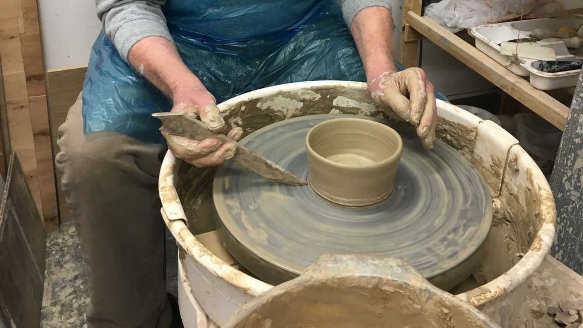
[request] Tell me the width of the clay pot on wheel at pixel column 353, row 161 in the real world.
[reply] 10.3cm.
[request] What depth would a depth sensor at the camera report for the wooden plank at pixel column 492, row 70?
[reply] 122.5cm.
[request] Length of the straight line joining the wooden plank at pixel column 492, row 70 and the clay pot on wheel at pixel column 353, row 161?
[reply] 39.1cm.
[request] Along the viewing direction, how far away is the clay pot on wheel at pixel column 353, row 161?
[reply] 95.2cm.
